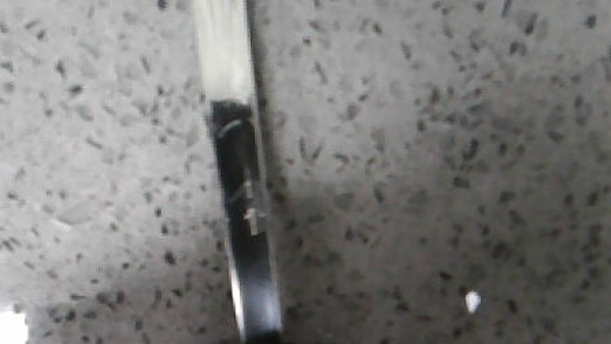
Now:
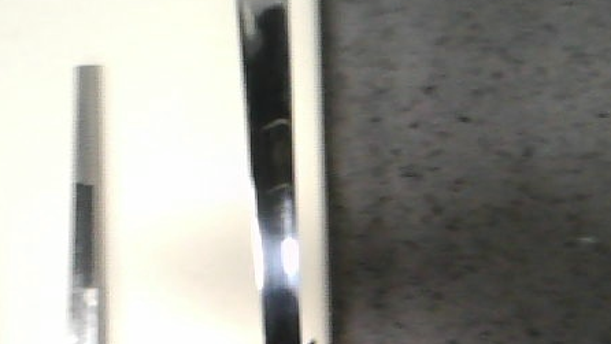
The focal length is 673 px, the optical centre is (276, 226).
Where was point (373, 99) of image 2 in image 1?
out of view
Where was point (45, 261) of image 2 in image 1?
out of view
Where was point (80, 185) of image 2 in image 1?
out of view
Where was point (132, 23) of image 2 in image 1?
out of view
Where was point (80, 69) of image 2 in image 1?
out of view
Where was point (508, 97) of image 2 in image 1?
out of view
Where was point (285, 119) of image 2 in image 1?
moved
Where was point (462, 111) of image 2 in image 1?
out of view
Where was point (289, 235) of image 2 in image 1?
moved
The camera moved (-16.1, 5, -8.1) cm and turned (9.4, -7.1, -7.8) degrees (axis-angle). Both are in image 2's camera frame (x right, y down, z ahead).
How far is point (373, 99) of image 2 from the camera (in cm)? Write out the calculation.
In image 1: out of view, so can't triangulate
Depth by eye ~ 21.9 cm
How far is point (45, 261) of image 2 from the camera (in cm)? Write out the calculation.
In image 1: out of view, so can't triangulate
Depth by eye ~ 23.3 cm
